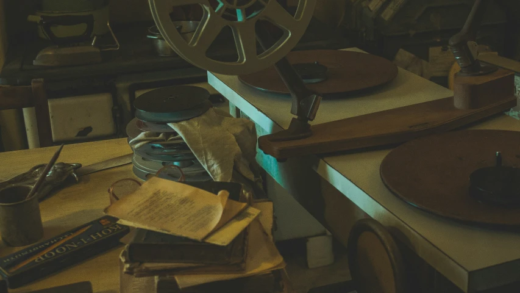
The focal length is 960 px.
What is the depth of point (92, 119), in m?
3.136
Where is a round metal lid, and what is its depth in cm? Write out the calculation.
Pixel: (174, 114)
Endpoints: (136, 116), (212, 105)
Apparent size = √((212 - 136)² + (116 - 105)²) = 77 px
True size ≈ 18.0 cm
Depth = focal length · true size / apparent size = 960 · 18.0 / 77 = 224.4 cm
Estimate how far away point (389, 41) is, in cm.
332.2
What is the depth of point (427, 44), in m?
3.343
